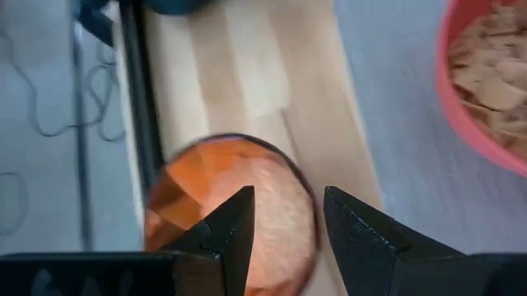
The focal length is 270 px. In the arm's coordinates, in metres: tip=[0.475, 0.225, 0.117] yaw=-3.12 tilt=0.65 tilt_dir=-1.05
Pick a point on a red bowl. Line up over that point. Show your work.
Red bowl: pixel (471, 134)
Spot straight below the gripper: (299, 198)
Error right in the picture ≈ 0.084 m
Error up in the picture ≈ 0.033 m
Picture right, in the arm's axes = (cos(yaw), sin(yaw)) = (cos(-3.12), sin(-3.12)) = (-1.000, -0.022)
Picture up, in the arm's axes = (-sin(yaw), cos(yaw)) = (0.022, -1.000)
Move = error right × picture right + error up × picture up = 0.084 × (-1.000, -0.022) + 0.033 × (0.022, -1.000) = (-0.083, -0.035) m
Goal = tip + move = (0.475, 0.225) + (-0.083, -0.035) = (0.392, 0.190) m
Length of the move = √((-0.083)² + (-0.035)²) = 0.090 m
Lined up to begin with (within 0.02 m)? 0.090 ≥ 0.02, so no
